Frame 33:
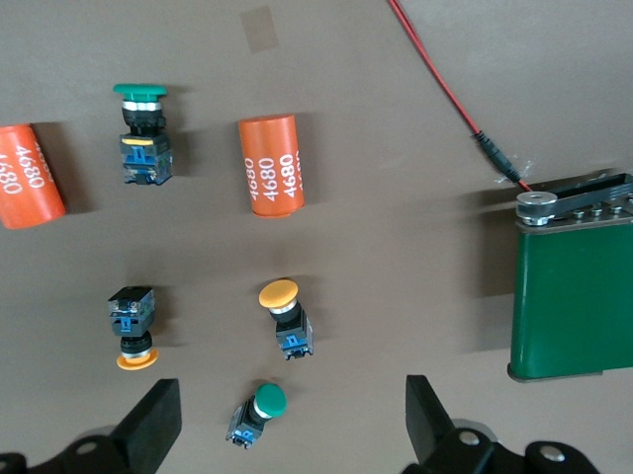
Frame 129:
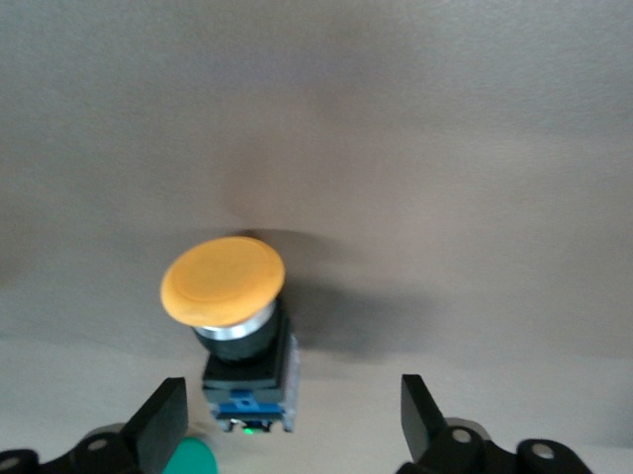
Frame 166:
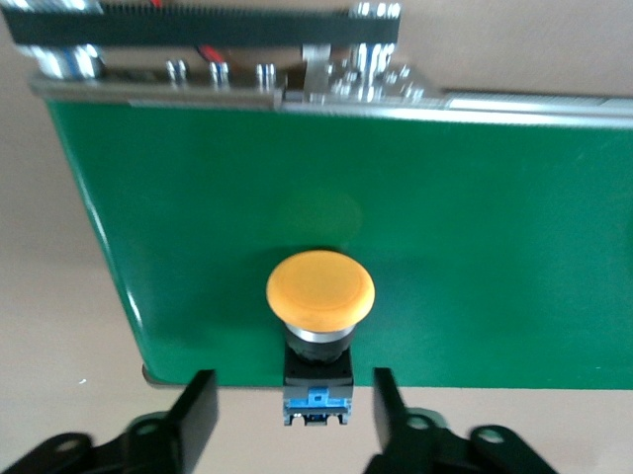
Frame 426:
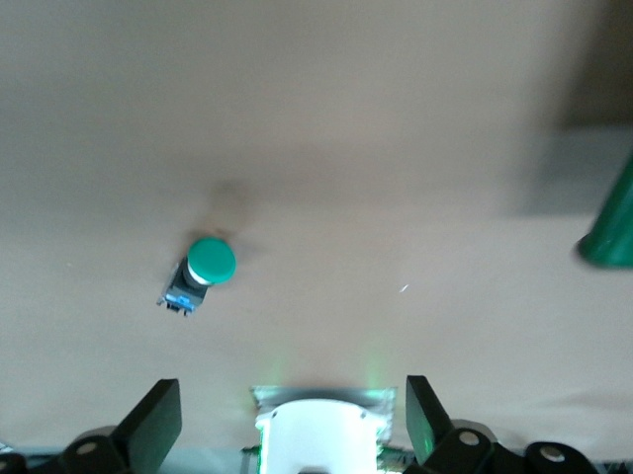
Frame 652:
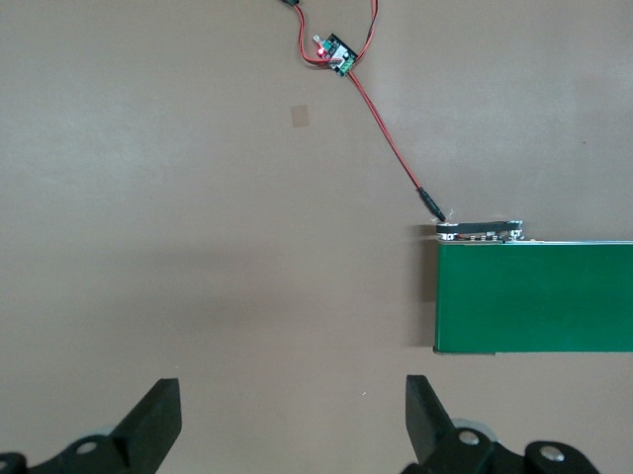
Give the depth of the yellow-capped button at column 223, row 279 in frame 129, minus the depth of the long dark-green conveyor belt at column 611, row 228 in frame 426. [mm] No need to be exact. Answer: -85
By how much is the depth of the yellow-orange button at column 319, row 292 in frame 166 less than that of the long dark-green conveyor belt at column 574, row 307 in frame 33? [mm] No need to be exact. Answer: 182
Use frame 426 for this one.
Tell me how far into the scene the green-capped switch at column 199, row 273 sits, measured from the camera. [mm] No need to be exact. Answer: 279
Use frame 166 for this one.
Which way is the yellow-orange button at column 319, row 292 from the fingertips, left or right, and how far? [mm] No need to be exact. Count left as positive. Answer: -10
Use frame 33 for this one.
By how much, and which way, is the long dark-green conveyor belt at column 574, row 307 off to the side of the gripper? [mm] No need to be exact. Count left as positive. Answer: -228
